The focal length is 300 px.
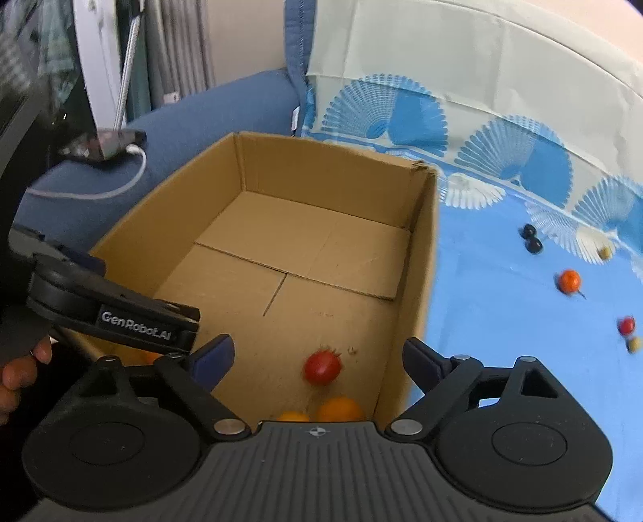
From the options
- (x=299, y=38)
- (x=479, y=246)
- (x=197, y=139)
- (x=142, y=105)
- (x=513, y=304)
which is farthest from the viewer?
(x=142, y=105)

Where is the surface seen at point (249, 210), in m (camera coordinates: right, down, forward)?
(-0.100, -0.086, 0.424)

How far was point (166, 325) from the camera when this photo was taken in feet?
0.463

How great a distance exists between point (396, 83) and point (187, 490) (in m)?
0.656

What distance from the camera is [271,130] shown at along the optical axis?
1.736 feet

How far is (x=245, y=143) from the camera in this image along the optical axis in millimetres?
395

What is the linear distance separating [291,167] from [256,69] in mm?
680

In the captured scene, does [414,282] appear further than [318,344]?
No

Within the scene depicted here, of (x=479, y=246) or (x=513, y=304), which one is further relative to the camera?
(x=479, y=246)

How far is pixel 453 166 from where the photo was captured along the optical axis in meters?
0.556

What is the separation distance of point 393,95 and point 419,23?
6.89 inches

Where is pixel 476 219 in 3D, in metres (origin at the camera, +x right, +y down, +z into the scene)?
(0.270, -0.086, 0.462)

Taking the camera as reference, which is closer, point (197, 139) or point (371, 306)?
point (371, 306)

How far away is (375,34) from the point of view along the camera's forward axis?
471mm

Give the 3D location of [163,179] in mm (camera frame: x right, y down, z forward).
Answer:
(-194, -112, 329)

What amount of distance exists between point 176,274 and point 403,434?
0.345 meters

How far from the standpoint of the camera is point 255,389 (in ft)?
0.829

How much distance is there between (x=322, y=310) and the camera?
31.5cm

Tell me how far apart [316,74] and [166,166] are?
0.417m

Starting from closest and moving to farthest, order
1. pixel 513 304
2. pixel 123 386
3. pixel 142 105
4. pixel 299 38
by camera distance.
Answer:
pixel 123 386, pixel 513 304, pixel 299 38, pixel 142 105

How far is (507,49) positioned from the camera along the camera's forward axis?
377 millimetres

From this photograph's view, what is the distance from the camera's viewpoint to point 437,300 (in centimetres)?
35.3

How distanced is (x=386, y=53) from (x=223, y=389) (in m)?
0.637
